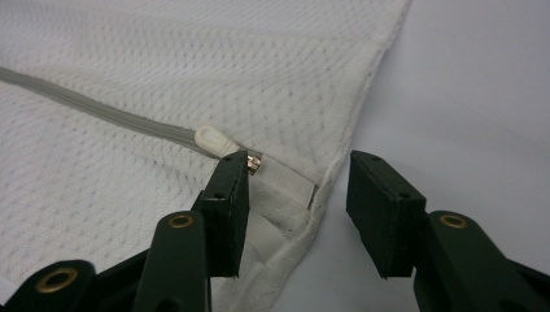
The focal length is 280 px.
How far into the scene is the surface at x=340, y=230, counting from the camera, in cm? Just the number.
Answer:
10
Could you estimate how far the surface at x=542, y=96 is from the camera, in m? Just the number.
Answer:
0.14
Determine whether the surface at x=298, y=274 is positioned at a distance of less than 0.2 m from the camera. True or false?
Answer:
true
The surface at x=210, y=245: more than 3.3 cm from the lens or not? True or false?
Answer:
true
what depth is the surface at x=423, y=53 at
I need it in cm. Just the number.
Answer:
16
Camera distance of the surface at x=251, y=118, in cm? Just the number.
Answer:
12
